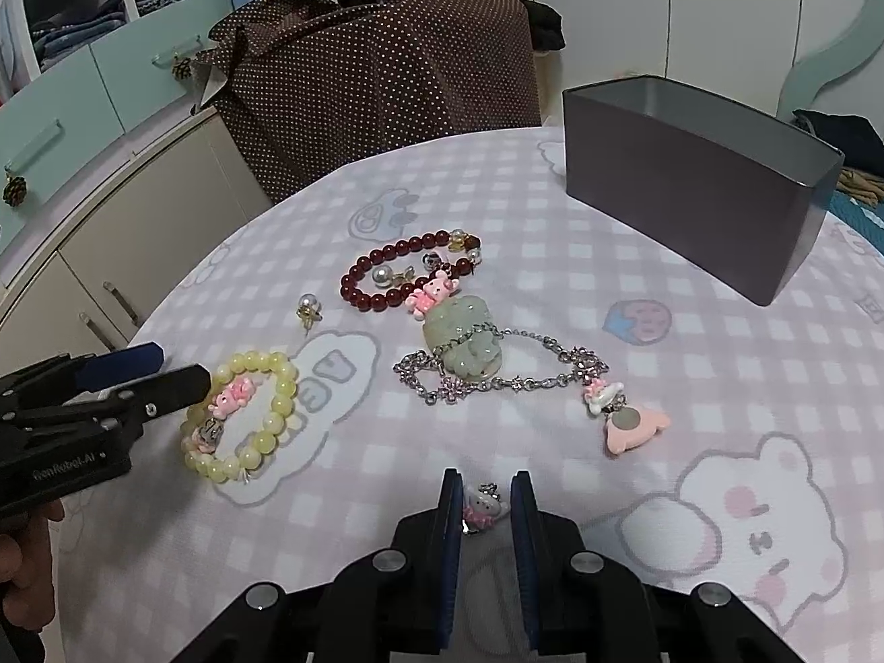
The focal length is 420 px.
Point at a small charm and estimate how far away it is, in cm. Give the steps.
Location: (483, 507)
Endpoints: (486, 483), (486, 530)
Apparent span = 530 - 483 = 47 px
Actual span: about 1.6 cm
Distance = focal length * actual span / apparent span = 420 * 1.6 / 47 = 14.3 cm
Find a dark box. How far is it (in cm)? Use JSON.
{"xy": [703, 173], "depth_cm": 15.2}
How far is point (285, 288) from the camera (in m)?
0.22
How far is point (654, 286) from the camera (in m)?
0.18
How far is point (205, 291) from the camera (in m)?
0.24
